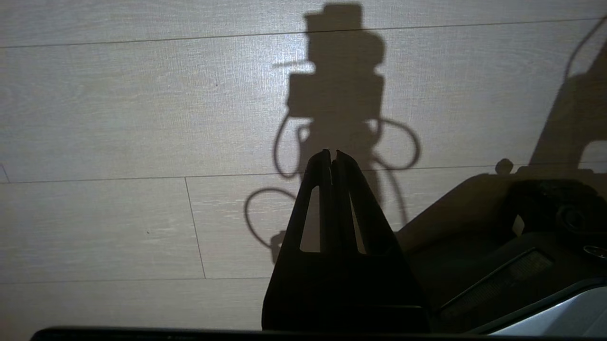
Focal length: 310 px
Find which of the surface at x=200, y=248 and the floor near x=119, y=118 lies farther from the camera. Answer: surface at x=200, y=248
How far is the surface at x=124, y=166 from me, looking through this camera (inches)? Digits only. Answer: 18.9
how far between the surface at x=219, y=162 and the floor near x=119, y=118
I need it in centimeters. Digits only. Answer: 15.7
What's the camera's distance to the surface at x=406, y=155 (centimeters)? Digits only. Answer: 46.3
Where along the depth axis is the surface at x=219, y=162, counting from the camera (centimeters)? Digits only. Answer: 47.2
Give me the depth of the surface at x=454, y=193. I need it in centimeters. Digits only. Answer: 48.4
